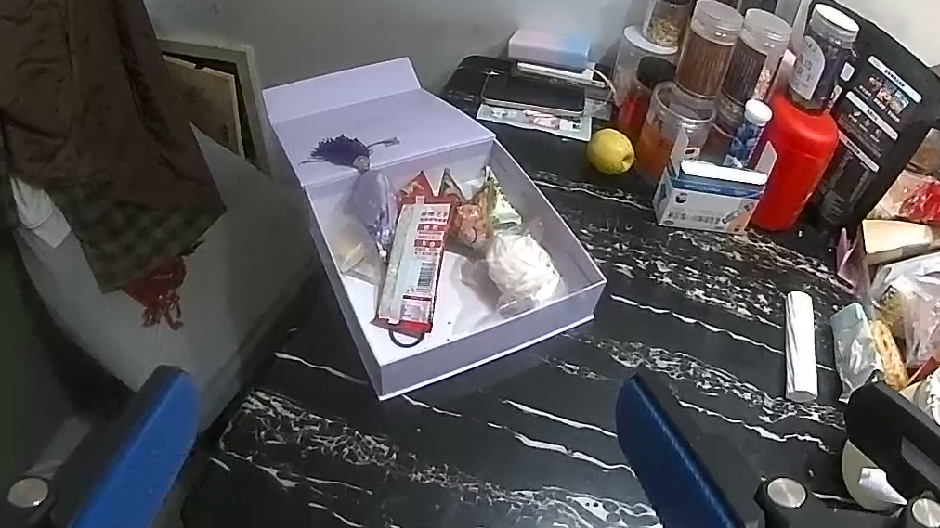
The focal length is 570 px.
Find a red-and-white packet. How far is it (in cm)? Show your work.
Position in the image: (416, 269)
Edges: (399, 343), (426, 196)
Size in pixels = √((426 - 399)² + (343 - 196)²) = 149 px
Real size ≈ 14.4 cm
Depth = focal length · real size / size in pixels = 570 · 14.4 / 149 = 55.1 cm
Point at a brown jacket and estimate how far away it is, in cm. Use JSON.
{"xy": [79, 70], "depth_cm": 80.0}
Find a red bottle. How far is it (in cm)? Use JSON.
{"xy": [796, 163], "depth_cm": 52.5}
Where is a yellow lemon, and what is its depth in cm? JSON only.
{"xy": [609, 148], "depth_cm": 63.5}
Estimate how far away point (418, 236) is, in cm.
53.7
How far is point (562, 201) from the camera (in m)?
0.634
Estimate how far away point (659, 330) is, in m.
0.510
